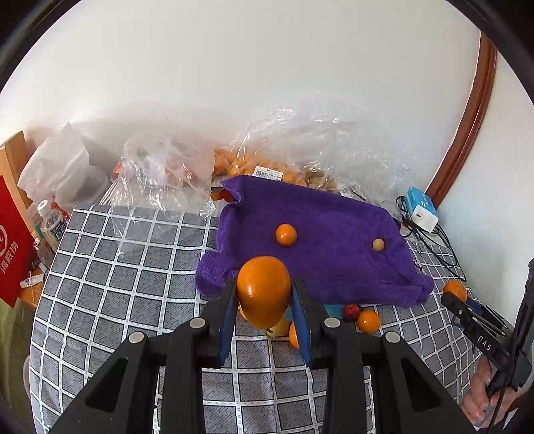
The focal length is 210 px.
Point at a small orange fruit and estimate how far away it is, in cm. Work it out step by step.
Location: (286, 234)
Edge pixels: (286, 223), (286, 246)
Apparent span = 246 − 223 = 23 px
Actual span ≈ 3.3 cm
Distance from the camera = focal length × actual span / apparent span = 210 × 3.3 / 23 = 30.1 cm
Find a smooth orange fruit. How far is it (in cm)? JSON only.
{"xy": [264, 290], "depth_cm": 10.1}
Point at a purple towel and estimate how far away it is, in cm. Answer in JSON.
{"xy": [327, 227], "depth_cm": 36.0}
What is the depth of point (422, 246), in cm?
40.6
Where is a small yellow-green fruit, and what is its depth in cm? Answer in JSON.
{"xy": [378, 244], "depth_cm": 33.7}
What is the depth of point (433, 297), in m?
0.284
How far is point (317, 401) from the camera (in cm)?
16.3
